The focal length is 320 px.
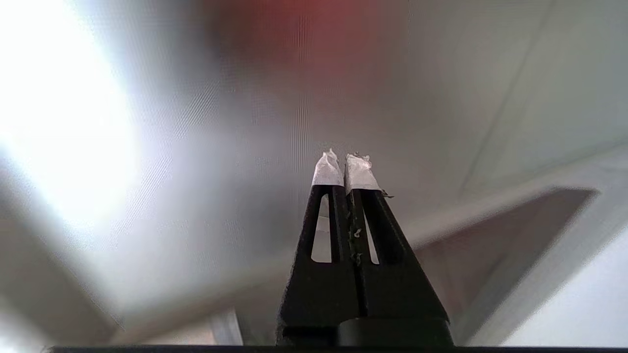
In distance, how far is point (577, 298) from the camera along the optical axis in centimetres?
50.1

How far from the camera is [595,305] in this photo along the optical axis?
476 mm
